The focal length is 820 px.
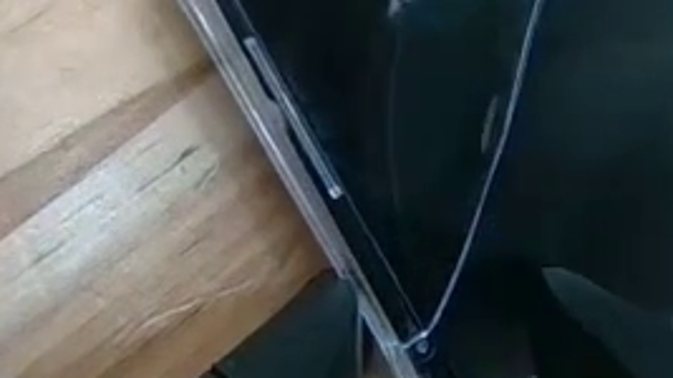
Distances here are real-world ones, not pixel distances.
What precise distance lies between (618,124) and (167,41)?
0.209 ft

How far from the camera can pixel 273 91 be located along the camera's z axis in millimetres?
104

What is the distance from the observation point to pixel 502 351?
113mm

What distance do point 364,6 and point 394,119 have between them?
0.050 ft

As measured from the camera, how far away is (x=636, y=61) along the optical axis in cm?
11.5

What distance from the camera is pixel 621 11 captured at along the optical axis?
0.374 ft

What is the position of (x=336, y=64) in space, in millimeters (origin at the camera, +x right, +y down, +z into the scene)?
(0, -16, 105)

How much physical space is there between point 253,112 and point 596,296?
4.7 centimetres

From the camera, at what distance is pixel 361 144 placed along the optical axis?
0.11 meters

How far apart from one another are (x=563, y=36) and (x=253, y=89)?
0.145ft

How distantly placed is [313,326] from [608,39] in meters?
0.06

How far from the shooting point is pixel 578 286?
98 mm

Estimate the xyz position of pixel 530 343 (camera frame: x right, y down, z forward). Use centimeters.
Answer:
(2.6, 2.0, 10.6)

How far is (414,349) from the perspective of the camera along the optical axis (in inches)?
4.35

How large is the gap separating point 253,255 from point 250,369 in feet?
0.10

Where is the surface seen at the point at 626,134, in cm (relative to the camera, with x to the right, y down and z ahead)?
(4.2, -0.8, 11.6)

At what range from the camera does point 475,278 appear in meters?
0.11

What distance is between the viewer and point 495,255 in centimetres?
11.2
